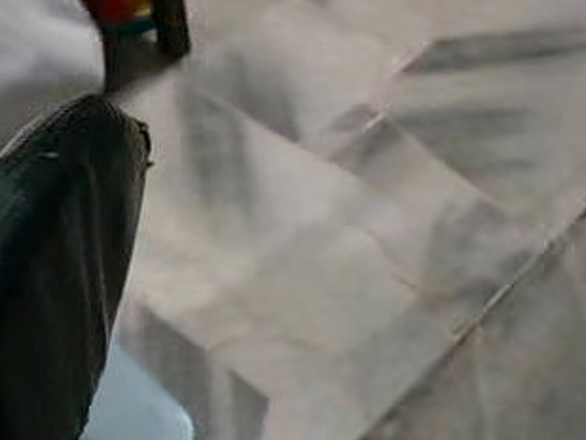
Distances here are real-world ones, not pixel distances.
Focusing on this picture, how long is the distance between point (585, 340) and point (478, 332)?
12.0 centimetres

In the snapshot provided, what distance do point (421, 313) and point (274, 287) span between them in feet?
0.573

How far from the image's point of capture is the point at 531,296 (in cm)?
91.6

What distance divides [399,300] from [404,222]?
113 millimetres

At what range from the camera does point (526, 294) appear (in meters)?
0.917

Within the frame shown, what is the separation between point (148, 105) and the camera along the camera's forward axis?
1110mm

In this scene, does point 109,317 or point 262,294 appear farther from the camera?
point 262,294

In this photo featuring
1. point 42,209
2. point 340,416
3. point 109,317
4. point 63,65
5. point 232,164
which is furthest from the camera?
point 232,164

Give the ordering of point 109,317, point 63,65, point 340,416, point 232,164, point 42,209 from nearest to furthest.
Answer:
point 42,209 < point 109,317 < point 63,65 < point 340,416 < point 232,164

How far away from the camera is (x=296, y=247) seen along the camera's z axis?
3.146 ft

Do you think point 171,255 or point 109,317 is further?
point 171,255

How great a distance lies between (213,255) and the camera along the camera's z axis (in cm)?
95.4

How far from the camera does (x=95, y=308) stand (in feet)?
0.275

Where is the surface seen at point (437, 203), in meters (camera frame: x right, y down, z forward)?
(0.187, -0.022, 1.000)

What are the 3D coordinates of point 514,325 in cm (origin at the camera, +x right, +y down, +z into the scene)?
(25.4, 11.9, 89.4)

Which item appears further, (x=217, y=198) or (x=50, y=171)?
(x=217, y=198)

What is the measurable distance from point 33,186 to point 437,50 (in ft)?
3.864

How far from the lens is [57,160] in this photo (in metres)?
0.076

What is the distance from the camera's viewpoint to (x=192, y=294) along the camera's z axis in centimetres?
92.0

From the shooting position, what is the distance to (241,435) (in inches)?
32.58

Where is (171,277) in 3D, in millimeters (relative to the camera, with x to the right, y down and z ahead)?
(-142, 66, 934)

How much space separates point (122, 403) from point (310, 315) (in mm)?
397
